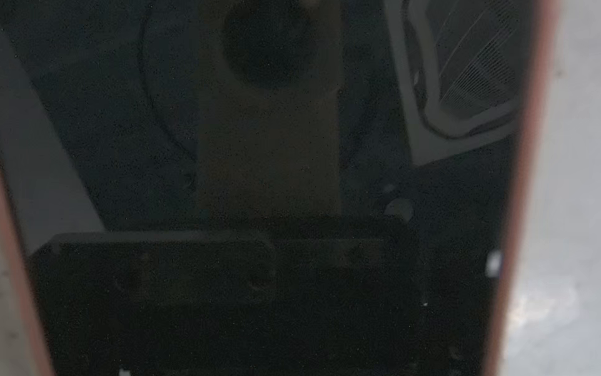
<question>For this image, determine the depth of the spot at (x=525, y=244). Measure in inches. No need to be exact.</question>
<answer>roughly 3 in</answer>
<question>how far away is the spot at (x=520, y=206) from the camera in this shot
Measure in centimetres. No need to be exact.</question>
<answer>roughly 8 cm</answer>
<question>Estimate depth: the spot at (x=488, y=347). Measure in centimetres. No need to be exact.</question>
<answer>roughly 8 cm</answer>
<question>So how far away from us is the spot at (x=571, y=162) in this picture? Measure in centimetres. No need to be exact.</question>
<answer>roughly 8 cm</answer>
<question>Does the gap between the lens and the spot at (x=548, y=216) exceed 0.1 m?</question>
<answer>no</answer>
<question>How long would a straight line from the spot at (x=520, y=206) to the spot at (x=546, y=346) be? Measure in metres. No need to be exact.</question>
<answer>roughly 0.03 m</answer>
